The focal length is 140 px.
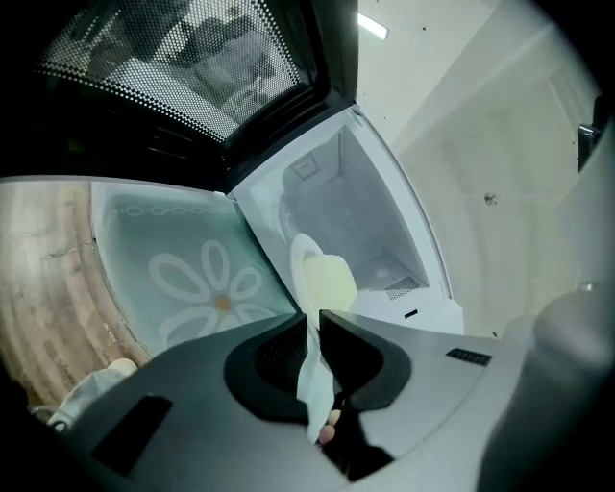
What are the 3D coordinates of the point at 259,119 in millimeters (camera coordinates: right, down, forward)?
(-58, -145, 135)

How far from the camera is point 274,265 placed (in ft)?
0.746

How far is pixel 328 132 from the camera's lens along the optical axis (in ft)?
0.589

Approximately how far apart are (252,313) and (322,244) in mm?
337

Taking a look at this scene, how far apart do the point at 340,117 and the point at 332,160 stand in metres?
0.146

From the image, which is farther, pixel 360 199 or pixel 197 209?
pixel 360 199

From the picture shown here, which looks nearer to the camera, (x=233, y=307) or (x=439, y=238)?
(x=233, y=307)

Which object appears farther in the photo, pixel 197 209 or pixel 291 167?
pixel 291 167

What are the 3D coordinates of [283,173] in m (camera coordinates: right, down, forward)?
(-0.054, -0.147, 0.285)

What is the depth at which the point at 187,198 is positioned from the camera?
0.509ft

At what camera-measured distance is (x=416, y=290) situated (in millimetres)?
199

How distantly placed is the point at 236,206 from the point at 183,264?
0.465 ft

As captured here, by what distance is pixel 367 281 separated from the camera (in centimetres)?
32.4

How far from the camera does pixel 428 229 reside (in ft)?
0.559

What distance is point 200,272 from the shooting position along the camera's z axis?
13.4 cm

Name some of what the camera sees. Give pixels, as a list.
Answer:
- thin white plate (299, 258)

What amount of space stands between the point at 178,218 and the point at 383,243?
1.519 feet

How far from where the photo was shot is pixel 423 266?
0.184 m
